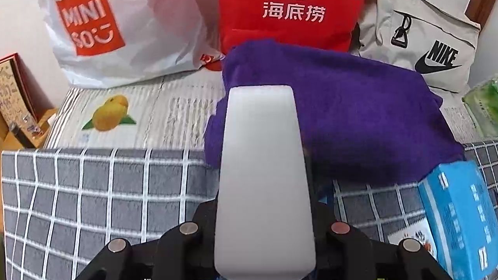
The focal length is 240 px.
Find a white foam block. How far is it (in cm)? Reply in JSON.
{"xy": [263, 182], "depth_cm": 7.7}
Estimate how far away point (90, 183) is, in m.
0.210
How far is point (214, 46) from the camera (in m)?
0.390
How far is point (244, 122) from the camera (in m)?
0.094
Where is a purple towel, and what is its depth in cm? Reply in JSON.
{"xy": [329, 108], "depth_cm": 32.5}
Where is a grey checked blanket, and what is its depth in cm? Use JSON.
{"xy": [91, 201], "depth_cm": 20.2}
